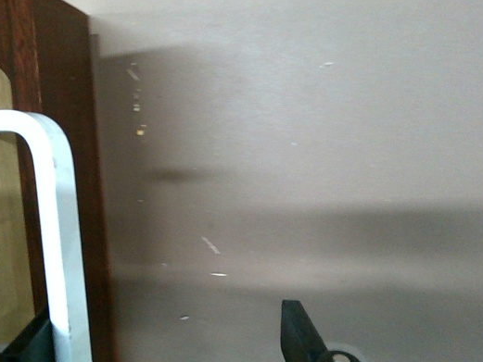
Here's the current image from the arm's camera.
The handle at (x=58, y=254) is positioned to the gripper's left.
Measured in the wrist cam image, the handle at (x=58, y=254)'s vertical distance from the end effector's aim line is 38 mm up.
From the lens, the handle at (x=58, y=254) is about 123 mm away.
